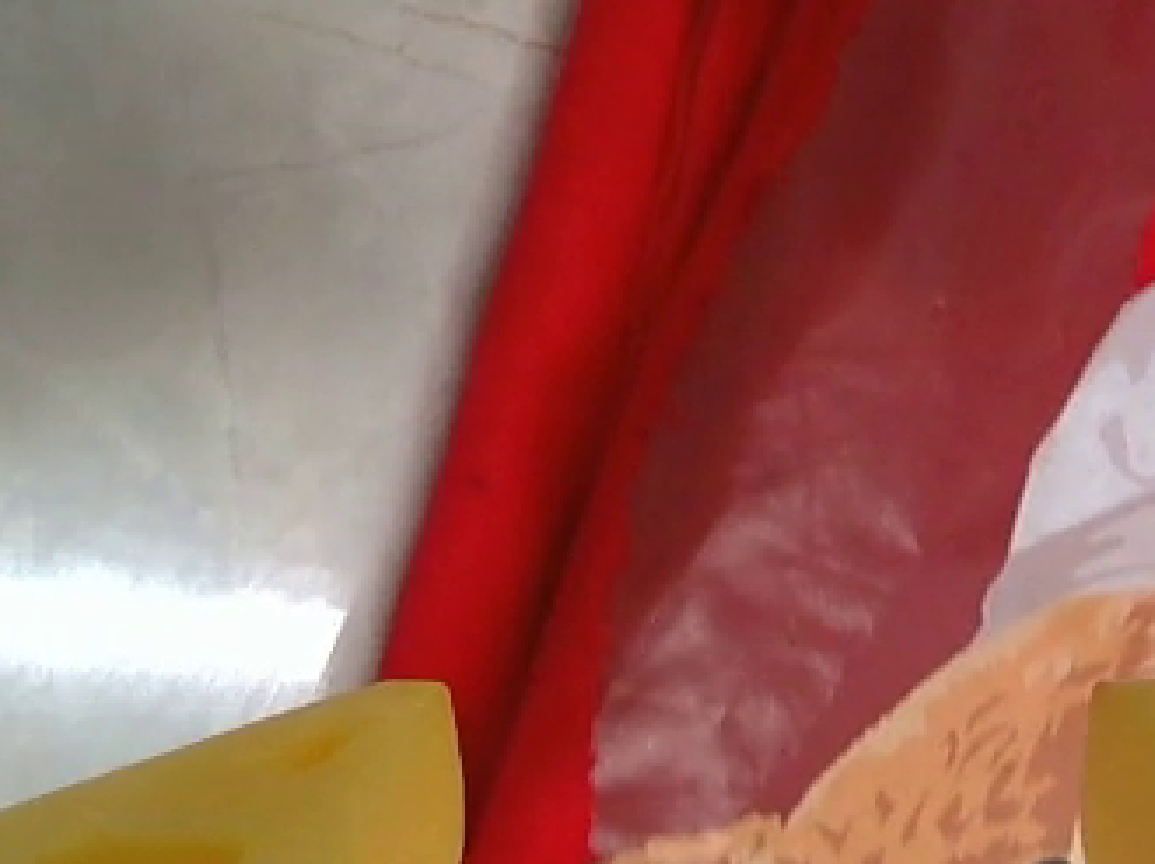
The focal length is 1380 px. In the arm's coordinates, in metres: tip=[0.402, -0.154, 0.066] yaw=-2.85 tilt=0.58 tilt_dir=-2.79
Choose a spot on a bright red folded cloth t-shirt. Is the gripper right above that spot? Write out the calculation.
Bright red folded cloth t-shirt: pixel (1062, 61)
Where the gripper would land: (526, 481)
Offset right in the picture: about 0.044 m
Offset up in the picture: about 0.036 m
Picture right, in the arm's axes = (cos(yaw), sin(yaw)) = (cos(-2.85), sin(-2.85)) = (-0.958, -0.287)
Picture up, in the arm's axes = (-sin(yaw), cos(yaw)) = (0.287, -0.958)
Move = offset right * picture right + offset up * picture up = 0.044 * (-0.958, -0.287) + 0.036 * (0.287, -0.958) = (-0.032, -0.047) m
Target = tip + move = (0.402, -0.154) + (-0.032, -0.047) = (0.370, -0.201) m
Length of the move = sqrt((-0.032)^2 + (-0.047)^2) = 0.057 m
Lined up (within 0.02 m)? 0.057 >= 0.02, so no
